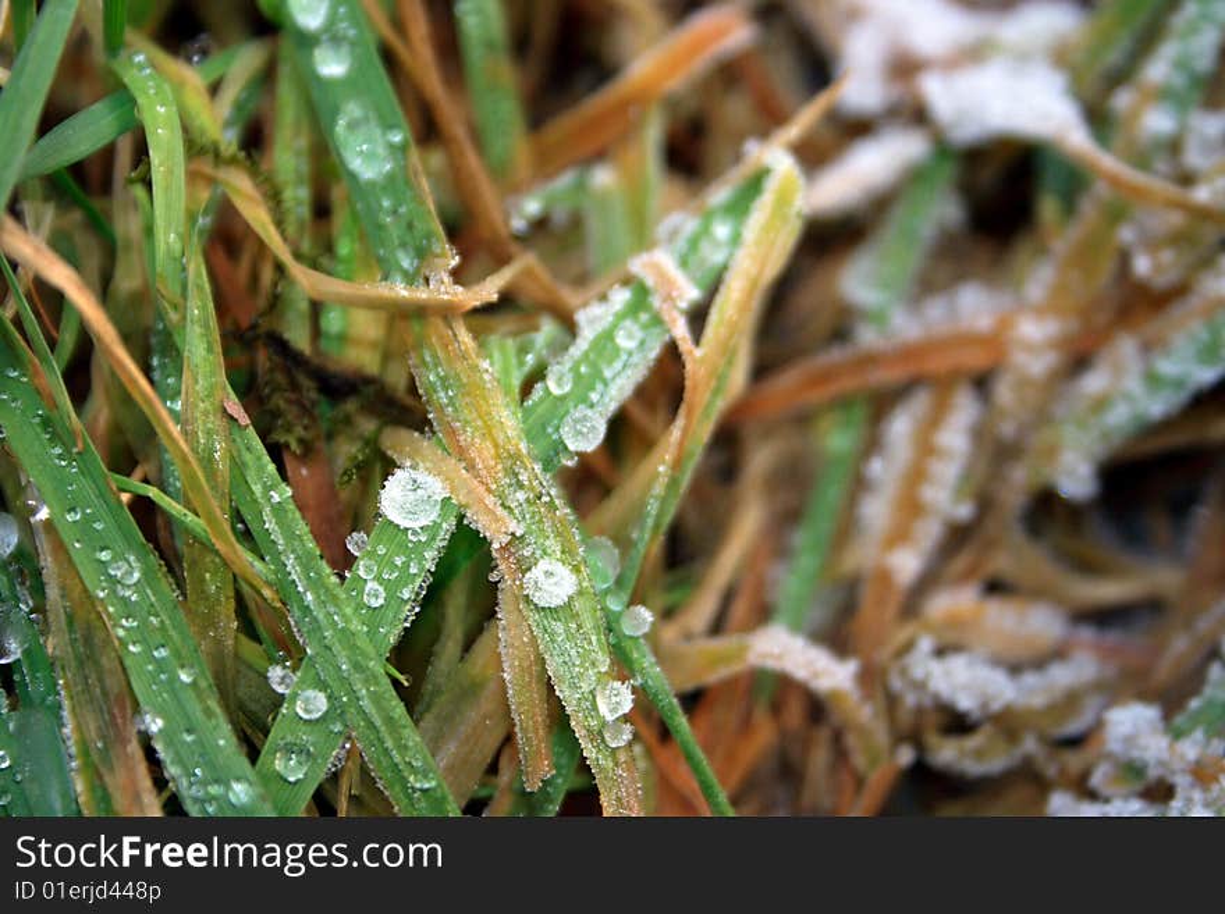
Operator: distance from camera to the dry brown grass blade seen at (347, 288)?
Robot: 11.1 cm.
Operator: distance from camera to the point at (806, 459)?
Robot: 14.1 cm.
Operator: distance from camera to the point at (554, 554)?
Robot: 11.0 cm.
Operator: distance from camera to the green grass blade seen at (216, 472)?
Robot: 10.8 cm.
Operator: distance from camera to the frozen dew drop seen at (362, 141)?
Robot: 11.6 cm.
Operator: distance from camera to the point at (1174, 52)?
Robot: 13.7 cm.
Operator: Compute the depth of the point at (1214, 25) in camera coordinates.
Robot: 13.6 cm.
